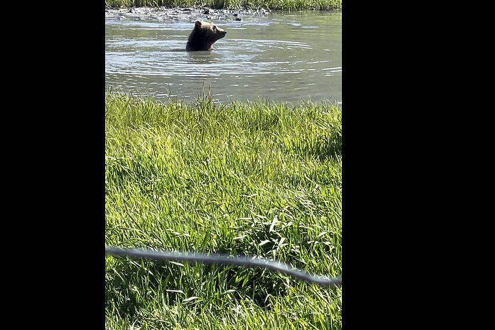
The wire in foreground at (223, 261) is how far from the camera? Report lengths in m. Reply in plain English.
The depth is 1.98 m.
